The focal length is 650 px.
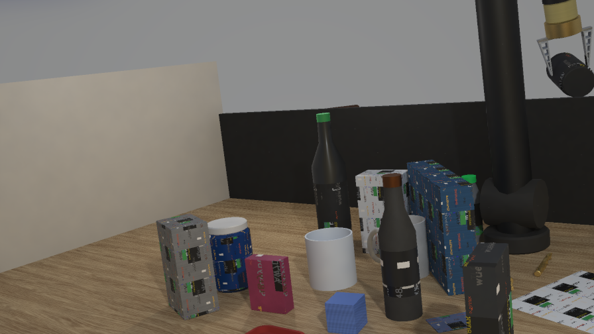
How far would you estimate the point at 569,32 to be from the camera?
1.54 metres

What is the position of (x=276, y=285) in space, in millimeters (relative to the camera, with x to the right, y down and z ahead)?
(-36, 203, 1109)

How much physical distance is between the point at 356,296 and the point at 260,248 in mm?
527

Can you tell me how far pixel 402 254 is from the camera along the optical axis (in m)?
1.01

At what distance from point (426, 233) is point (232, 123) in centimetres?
98.9

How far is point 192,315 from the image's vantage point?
3.743 ft

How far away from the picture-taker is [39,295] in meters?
1.36

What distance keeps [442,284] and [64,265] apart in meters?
0.92

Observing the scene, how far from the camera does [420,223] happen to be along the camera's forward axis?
1196 mm

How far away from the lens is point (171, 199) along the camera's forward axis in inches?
77.09

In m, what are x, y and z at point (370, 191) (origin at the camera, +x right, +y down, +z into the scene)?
(0.154, 0.051, 1.359)

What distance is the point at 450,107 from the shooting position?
1571 millimetres

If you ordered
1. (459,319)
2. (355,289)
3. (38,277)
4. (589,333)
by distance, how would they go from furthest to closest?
(38,277)
(355,289)
(459,319)
(589,333)

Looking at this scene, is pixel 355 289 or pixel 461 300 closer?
pixel 461 300

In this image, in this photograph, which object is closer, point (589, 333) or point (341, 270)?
point (589, 333)

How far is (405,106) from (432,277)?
22.42 inches

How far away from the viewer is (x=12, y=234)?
158.9 cm
